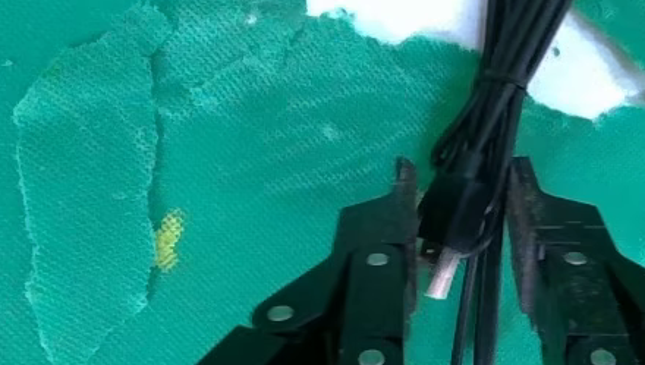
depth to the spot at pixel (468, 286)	16.6cm
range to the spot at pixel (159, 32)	16.7cm
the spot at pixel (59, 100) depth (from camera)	16.5cm
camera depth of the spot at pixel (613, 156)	18.0cm
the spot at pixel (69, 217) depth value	16.7cm
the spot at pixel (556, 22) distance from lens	16.3cm
